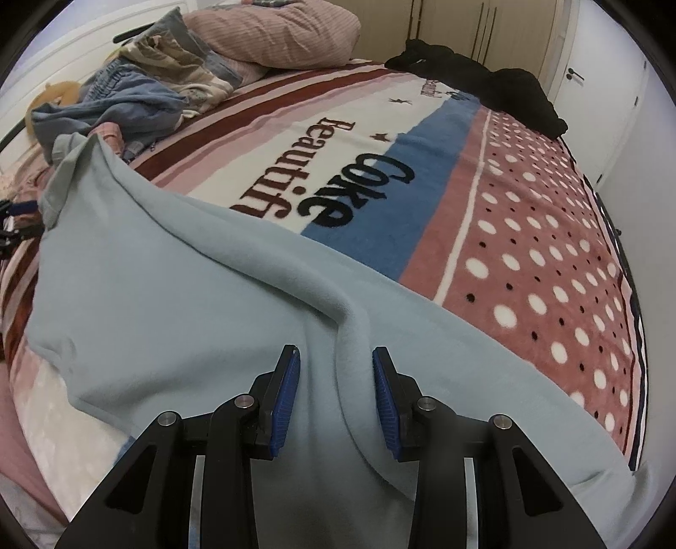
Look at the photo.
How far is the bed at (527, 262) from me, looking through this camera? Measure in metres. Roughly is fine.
Roughly 0.18 metres from the viewpoint.
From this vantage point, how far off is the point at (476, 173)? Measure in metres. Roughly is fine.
Estimated at 0.26 metres.
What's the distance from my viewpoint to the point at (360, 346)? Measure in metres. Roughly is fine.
Its depth is about 0.12 metres.
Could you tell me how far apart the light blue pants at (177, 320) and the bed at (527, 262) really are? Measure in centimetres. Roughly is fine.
27 centimetres or so.
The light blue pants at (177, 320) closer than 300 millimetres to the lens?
yes
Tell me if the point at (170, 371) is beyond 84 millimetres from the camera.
yes
